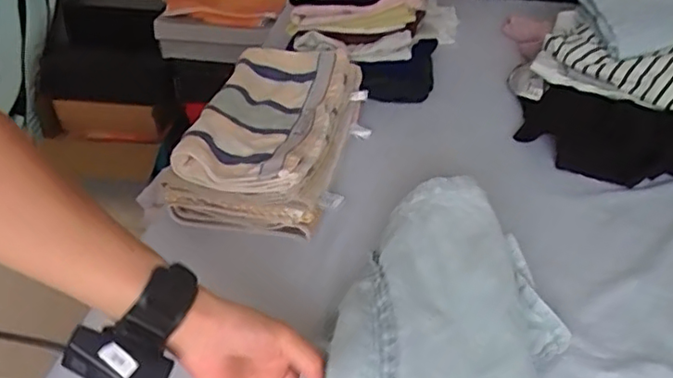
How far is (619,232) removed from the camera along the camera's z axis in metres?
0.75

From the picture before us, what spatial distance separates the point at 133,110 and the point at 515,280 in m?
1.41

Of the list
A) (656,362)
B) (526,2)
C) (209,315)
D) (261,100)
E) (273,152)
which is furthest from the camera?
(526,2)

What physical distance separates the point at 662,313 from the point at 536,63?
429 mm

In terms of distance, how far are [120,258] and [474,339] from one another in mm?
284

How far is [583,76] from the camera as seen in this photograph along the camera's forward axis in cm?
85.1

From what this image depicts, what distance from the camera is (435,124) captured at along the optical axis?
0.95 metres

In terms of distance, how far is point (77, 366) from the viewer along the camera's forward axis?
40.5 centimetres

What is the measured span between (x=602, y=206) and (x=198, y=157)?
0.50 metres

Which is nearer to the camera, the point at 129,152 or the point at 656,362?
the point at 656,362

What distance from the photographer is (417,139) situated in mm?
978

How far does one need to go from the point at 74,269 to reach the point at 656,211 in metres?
0.66

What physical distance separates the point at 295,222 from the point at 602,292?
34.1 centimetres

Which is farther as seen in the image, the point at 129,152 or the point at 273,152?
the point at 129,152

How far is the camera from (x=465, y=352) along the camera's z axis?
1.611ft

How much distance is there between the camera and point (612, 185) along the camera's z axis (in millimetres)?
782

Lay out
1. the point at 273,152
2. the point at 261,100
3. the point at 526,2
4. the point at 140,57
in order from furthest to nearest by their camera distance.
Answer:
1. the point at 140,57
2. the point at 526,2
3. the point at 261,100
4. the point at 273,152

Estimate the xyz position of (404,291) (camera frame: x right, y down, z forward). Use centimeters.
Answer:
(5.9, 8.9, 52.9)

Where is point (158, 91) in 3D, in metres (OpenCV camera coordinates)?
(-0.492, -0.270, 1.689)

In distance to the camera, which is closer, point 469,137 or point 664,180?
point 664,180

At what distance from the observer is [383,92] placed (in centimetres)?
97.1

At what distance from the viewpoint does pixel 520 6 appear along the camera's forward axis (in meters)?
1.35

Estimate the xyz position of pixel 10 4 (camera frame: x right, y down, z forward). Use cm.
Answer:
(-85.8, -48.7, 161.1)
